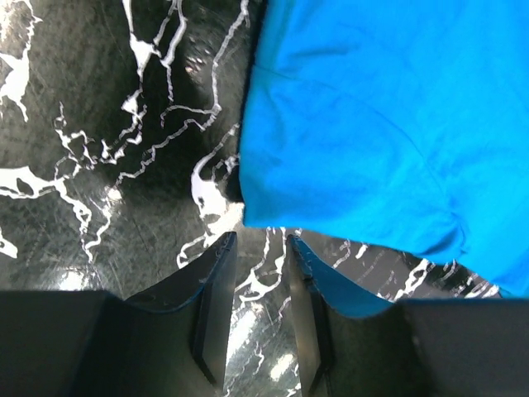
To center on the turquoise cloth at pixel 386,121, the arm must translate right.
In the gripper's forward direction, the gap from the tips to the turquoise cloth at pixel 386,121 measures 6 centimeters.
